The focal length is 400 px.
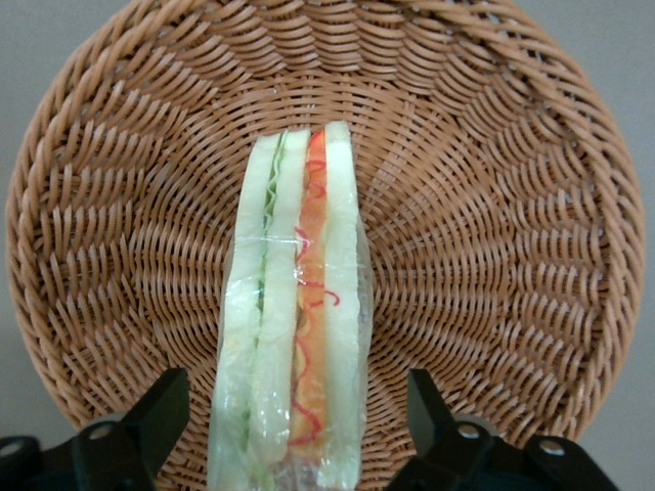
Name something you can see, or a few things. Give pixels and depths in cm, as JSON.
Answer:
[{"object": "sandwich", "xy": [298, 423], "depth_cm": 12.4}]

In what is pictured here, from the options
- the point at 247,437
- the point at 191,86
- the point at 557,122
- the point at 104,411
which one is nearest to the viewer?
the point at 247,437

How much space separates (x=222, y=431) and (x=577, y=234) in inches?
6.78

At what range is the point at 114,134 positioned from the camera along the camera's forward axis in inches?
7.34

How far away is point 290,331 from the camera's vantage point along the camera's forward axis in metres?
0.136

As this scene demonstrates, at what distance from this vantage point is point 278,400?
4.94 inches

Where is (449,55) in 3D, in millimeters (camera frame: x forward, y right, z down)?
(169, 51, -84)

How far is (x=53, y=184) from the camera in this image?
0.180 metres

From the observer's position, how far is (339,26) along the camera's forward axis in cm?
17.1

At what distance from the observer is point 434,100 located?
0.198 m

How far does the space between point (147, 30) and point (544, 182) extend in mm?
185

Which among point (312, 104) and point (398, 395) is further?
point (398, 395)

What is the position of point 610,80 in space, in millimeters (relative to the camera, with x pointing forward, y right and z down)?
(206, 146, -89)

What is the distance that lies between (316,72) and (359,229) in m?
0.093

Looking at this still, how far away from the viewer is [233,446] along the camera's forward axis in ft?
0.401

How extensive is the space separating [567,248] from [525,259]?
1.08 inches

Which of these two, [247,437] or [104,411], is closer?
[247,437]

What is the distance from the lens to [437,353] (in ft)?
0.767
